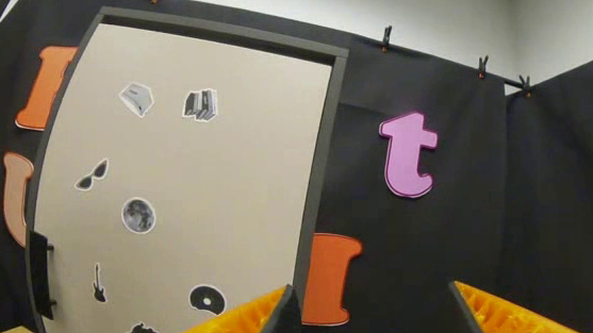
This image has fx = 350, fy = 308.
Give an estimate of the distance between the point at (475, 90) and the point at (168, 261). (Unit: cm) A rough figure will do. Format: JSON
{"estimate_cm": 128}

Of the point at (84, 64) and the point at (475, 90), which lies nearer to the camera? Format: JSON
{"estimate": "point at (84, 64)"}

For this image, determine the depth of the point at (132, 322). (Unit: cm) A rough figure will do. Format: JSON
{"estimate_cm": 38}

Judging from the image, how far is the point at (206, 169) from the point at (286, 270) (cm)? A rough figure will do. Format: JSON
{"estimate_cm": 18}

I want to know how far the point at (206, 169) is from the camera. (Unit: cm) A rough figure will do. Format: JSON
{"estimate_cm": 43}

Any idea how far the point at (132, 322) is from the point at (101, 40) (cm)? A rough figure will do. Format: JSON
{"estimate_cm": 46}

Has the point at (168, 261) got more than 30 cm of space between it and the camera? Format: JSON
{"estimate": true}

